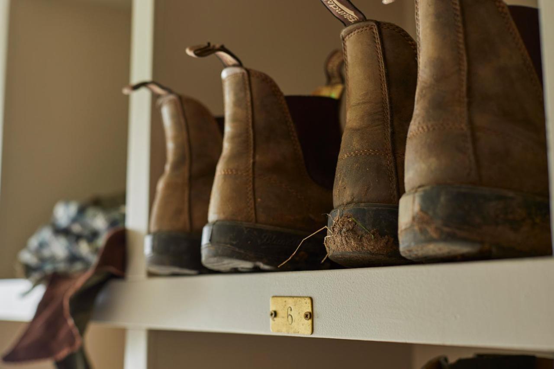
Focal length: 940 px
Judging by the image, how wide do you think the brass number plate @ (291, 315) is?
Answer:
about 3.2cm
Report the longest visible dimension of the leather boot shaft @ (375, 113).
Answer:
about 12.4cm
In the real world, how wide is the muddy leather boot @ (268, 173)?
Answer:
about 9.2cm
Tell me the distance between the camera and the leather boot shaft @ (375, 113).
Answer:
about 64.7cm
